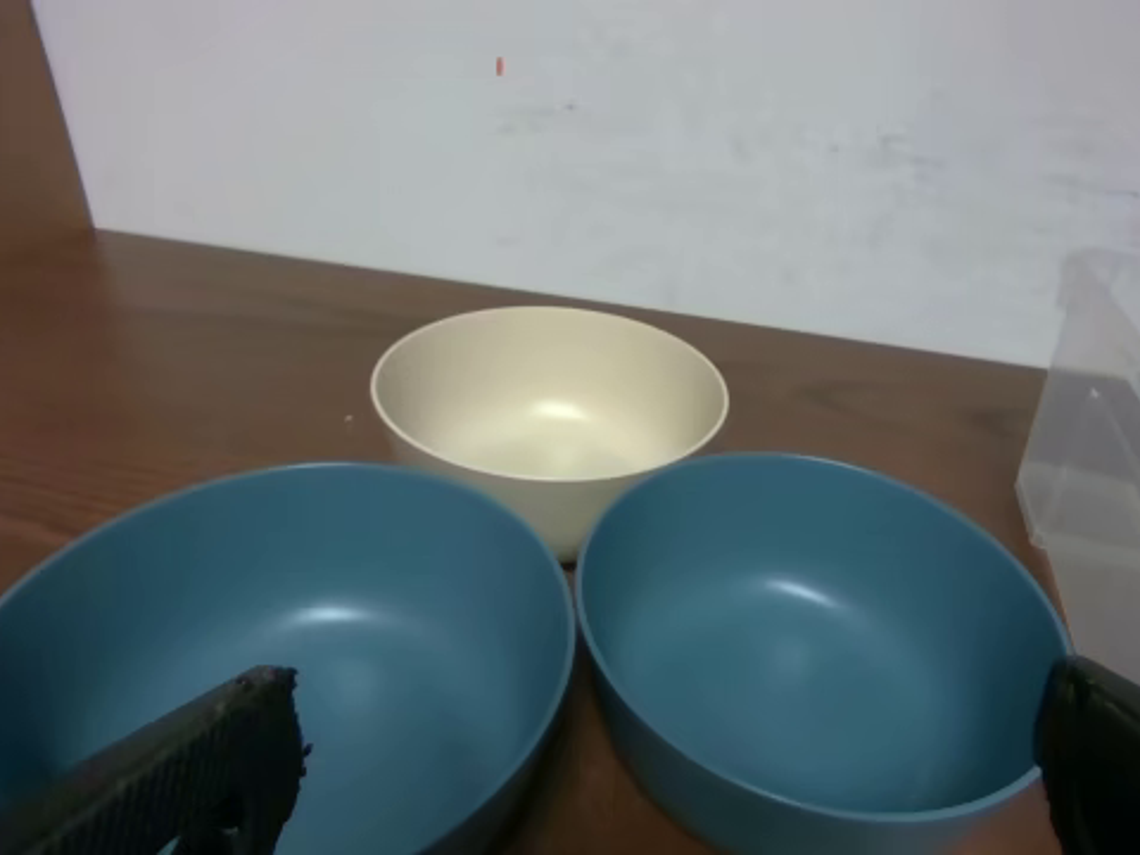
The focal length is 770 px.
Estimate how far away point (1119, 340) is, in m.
0.31
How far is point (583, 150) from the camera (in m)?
0.56
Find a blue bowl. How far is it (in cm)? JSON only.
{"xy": [825, 637], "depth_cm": 33.2}
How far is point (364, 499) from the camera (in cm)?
29.7
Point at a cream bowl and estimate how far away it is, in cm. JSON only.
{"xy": [545, 402], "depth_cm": 45.2}
